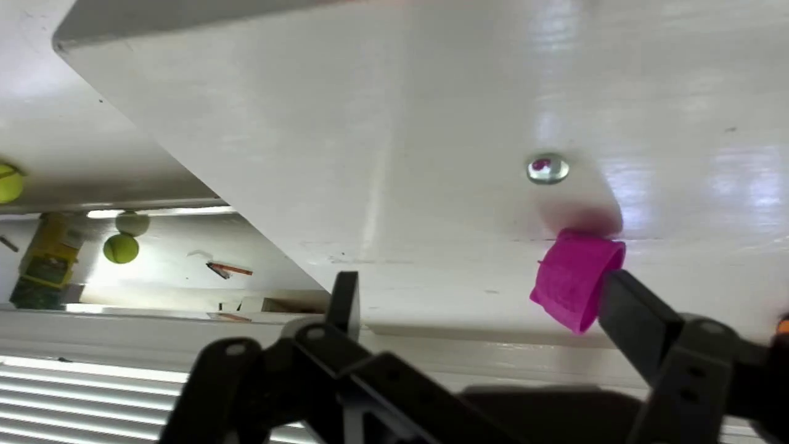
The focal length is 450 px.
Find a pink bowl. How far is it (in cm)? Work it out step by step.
Position in the image: (568, 280)
Opposite edges: (553, 318), (595, 235)
Apparent span = sqrt((595 - 553)^2 + (318 - 235)^2) = 93 px
Actual span: about 5.3 cm
Depth = focal length * actual span / apparent span = 450 * 5.3 / 93 = 25.6 cm
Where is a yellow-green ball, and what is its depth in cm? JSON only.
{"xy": [121, 249], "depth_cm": 87.7}
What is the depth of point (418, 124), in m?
0.20
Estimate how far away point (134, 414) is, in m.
0.58
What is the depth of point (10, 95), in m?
0.56
